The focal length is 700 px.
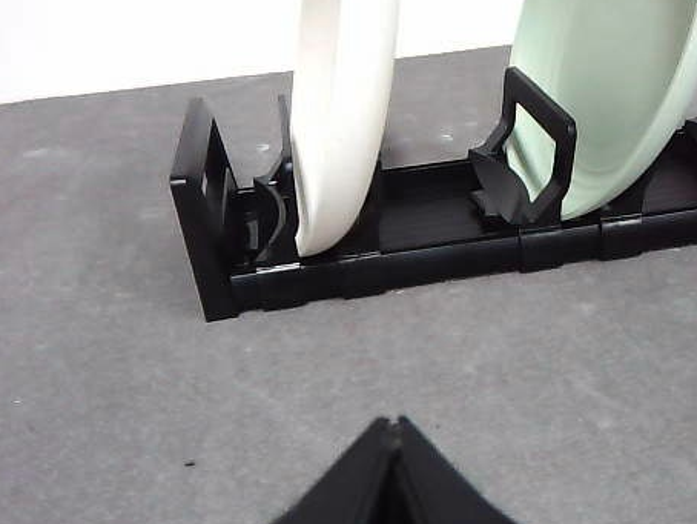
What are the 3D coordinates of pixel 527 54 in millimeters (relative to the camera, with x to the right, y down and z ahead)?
(116, -134, 455)

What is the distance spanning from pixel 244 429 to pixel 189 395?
37 mm

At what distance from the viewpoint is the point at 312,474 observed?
0.873 ft

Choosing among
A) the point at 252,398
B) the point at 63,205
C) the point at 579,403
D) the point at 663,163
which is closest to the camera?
the point at 579,403

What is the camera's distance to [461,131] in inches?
21.74

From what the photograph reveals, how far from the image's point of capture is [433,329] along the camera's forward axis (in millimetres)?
335

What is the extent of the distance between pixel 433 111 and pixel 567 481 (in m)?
0.404

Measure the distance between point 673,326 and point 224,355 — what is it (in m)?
0.212

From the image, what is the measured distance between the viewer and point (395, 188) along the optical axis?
17.63 inches

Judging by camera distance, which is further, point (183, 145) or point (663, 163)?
point (663, 163)

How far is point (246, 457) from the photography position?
10.91 inches

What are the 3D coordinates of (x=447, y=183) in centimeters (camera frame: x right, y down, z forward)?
(6.4, -5.1, 45.0)

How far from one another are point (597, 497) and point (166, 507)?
6.22 inches

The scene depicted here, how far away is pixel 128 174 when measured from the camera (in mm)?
536

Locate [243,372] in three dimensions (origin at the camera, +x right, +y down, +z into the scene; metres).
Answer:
(-0.048, 0.051, 0.322)

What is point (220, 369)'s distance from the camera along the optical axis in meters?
0.326

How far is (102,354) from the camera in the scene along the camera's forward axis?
34.6 centimetres

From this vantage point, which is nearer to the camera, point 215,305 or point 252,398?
point 252,398

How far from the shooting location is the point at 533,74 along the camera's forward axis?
45.1 centimetres

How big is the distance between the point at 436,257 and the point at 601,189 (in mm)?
88

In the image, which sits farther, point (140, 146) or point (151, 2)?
point (151, 2)

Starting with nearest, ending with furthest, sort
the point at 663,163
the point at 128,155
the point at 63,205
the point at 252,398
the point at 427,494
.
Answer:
1. the point at 427,494
2. the point at 252,398
3. the point at 663,163
4. the point at 63,205
5. the point at 128,155

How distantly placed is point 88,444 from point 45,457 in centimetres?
1.7
